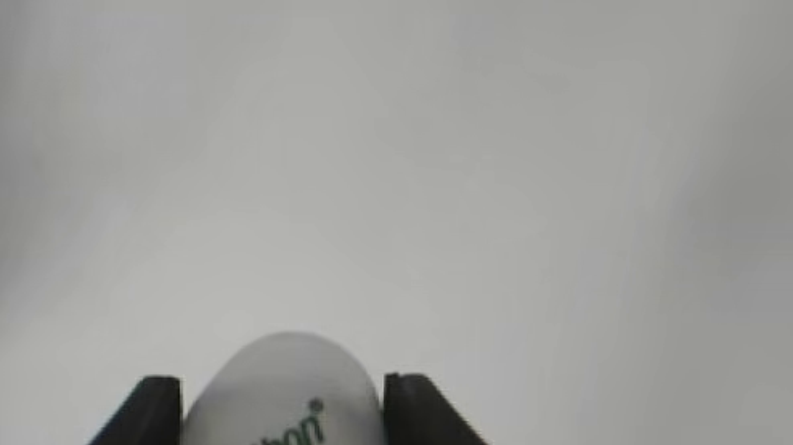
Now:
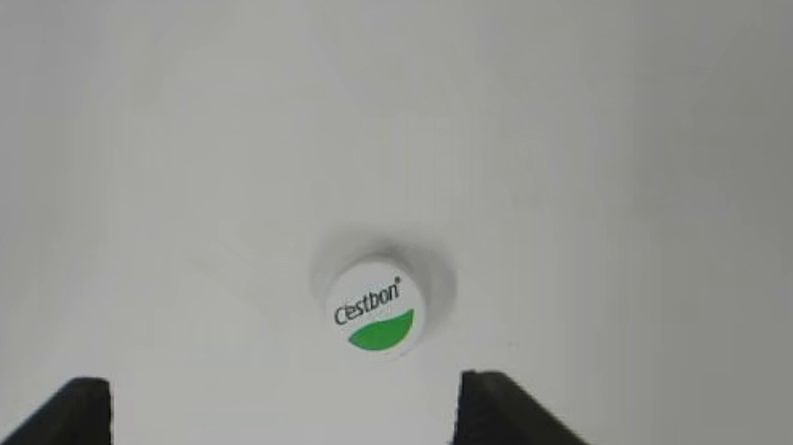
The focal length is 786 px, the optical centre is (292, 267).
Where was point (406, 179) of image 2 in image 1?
[540, 269]
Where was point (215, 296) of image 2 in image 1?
[326, 307]
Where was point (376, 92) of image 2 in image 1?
[544, 183]
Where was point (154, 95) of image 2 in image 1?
[335, 106]
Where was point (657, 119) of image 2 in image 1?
[774, 298]
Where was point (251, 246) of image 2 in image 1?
[375, 276]
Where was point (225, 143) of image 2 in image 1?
[386, 176]
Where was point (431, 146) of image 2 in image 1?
[573, 249]
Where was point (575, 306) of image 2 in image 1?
[639, 424]
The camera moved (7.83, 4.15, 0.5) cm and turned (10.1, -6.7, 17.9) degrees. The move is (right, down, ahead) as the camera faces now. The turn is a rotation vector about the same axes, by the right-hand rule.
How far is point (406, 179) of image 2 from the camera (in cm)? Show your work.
Same point in image 1: (540, 269)
Lens distortion: small
Corrected for the turn = (540, 269) rotated by (-10.1, 6.7, -17.9) degrees = (656, 314)
Disparity in x = 656 - 406 = 250 px
Pixels from centre = 656 - 292 = 364 px
Depth = (focal length * move right - pixels from centre * move ahead) / disparity = (786 * 7.83 - 364 * 0.5) / 250 = (6154.38 - 182) / 250 = 5972.38 / 250 = 23.9 cm
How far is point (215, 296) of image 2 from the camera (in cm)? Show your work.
Same point in image 1: (326, 307)
Lens distortion: small
Corrected for the turn = (326, 307) rotated by (-10.1, 6.7, -17.9) degrees = (453, 420)
Disparity in x = 453 - 215 = 238 px
Pixels from centre = 453 - 292 = 161 px
Depth = (focal length * move right - pixels from centre * move ahead) / disparity = (786 * 7.83 - 161 * 0.5) / 238 = (6154.38 - 80.5) / 238 = 6073.88 / 238 = 25.5 cm
